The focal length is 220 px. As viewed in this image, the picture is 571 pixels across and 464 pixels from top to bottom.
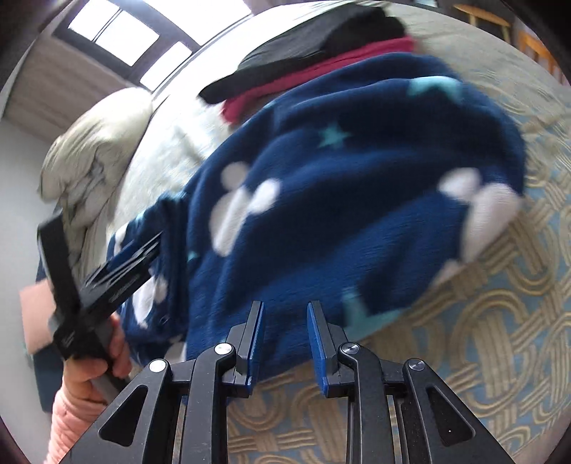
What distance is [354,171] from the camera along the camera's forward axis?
0.13 metres

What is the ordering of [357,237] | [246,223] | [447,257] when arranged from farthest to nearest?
[246,223] > [357,237] > [447,257]

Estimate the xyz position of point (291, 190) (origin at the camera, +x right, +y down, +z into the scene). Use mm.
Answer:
(3, -39, 149)

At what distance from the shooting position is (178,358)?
0.18 metres

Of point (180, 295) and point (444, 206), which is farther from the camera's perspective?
point (180, 295)

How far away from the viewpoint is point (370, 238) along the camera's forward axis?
120 mm

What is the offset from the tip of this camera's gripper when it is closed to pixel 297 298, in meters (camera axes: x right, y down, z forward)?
(0.005, -0.004, 0.002)

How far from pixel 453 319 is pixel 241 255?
0.503ft

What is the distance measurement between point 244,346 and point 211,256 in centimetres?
12.5

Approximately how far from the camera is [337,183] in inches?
5.26

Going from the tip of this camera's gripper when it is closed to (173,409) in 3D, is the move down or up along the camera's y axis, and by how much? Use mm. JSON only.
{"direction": "down", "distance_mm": 21}

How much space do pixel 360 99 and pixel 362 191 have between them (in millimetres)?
72

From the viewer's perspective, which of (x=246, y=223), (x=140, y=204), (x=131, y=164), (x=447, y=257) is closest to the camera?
(x=447, y=257)

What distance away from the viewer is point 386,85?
0.360ft

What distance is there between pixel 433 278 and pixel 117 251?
0.39 meters

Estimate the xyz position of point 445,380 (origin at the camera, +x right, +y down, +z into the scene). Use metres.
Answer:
(0.099, 0.084, 0.092)

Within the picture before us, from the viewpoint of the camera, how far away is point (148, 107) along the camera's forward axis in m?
0.72

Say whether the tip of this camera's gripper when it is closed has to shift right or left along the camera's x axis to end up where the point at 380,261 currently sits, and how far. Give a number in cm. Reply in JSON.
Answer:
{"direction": "right", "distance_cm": 5.0}

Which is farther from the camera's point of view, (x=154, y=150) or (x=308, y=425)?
(x=154, y=150)

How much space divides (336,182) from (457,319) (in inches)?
4.68

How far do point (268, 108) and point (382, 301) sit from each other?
0.615ft

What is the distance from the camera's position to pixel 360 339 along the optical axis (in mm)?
118

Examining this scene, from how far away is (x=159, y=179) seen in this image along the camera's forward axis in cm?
37.1

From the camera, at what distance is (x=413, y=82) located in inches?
3.81

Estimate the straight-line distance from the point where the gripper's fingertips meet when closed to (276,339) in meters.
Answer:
0.02

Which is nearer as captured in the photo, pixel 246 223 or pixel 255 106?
pixel 246 223

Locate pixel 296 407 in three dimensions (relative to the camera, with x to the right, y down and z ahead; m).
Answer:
(0.007, 0.123, 0.136)
